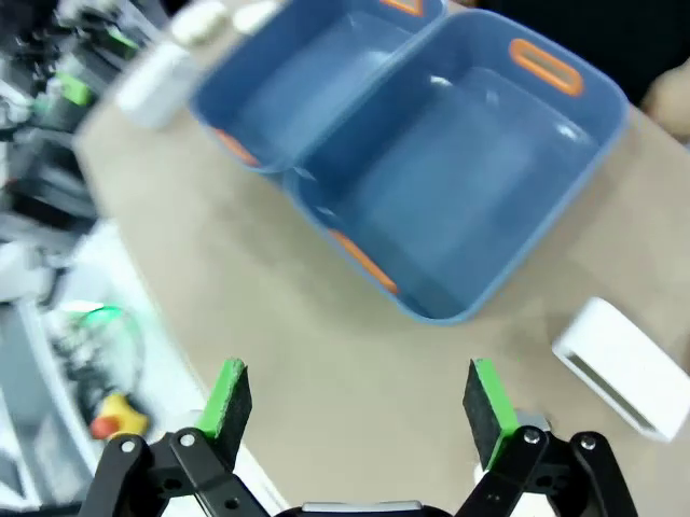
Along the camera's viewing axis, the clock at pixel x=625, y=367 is 23.0 centimetres out.
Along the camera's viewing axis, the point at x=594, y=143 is 33.7 centimetres out.
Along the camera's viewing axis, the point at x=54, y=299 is 64.2 centimetres out.
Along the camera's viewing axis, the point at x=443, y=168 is 39.3 centimetres out.
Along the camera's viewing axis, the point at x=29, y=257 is 57.2 centimetres out.
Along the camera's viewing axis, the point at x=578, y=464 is 8.0 centimetres out.
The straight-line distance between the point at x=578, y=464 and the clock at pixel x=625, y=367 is 21.2 centimetres.
